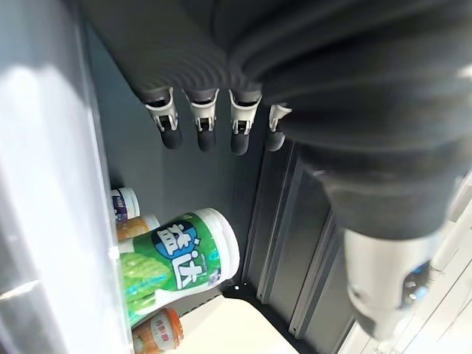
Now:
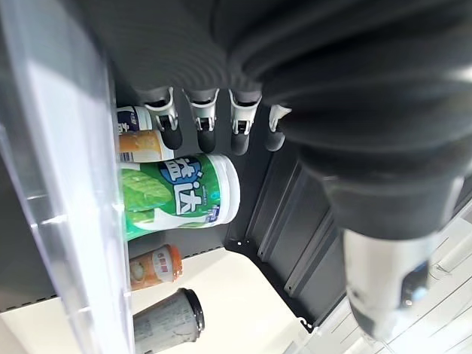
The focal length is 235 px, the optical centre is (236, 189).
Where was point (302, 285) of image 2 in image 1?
[306, 322]
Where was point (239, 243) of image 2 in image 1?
[237, 287]
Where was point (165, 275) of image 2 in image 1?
[166, 344]
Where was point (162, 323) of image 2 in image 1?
out of view
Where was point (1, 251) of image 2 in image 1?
out of view
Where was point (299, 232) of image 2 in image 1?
[295, 268]
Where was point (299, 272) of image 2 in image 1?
[303, 309]
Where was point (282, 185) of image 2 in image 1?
[270, 223]
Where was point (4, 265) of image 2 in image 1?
out of view
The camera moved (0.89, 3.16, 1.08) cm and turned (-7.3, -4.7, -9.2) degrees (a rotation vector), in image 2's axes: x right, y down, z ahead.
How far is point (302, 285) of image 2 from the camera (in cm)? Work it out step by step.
Match in image 1: (306, 322)
Lens distortion: small
Without the rotation = (306, 322) rotated by (7.3, 4.7, 9.2) degrees = (303, 298)
Disparity in y = 298 − 285 = 13 px
Pixels from centre = 298 − 189 = 109 px
Depth = (focal length × move down − pixels from centre × move ahead) ÷ disparity = (235 × 3.16 − 109 × 1.08) ÷ 13 = (742.6 − 117.72) ÷ 13 = 624.88 ÷ 13 = 48.1 cm
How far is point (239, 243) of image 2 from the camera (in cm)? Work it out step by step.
Match in image 1: (237, 287)
Lens distortion: small
Without the rotation = (237, 287) rotated by (7.3, 4.7, 9.2) degrees = (243, 254)
Disparity in y = 254 − 243 = 11 px
Pixels from centre = 254 − 189 = 65 px
Depth = (focal length × move down − pixels from centre × move ahead) ÷ disparity = (235 × 3.16 − 65 × 1.08) ÷ 11 = (742.6 − 70.2) ÷ 11 = 672.4 ÷ 11 = 61.1 cm
